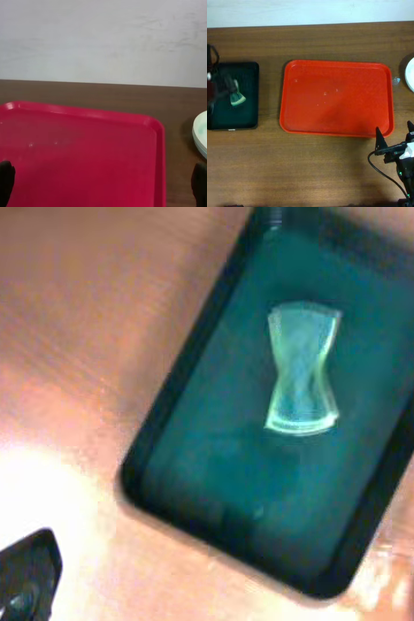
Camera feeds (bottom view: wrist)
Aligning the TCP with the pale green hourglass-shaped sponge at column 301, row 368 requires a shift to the right.
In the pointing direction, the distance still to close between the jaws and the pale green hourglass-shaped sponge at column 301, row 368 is 8.0 inches.
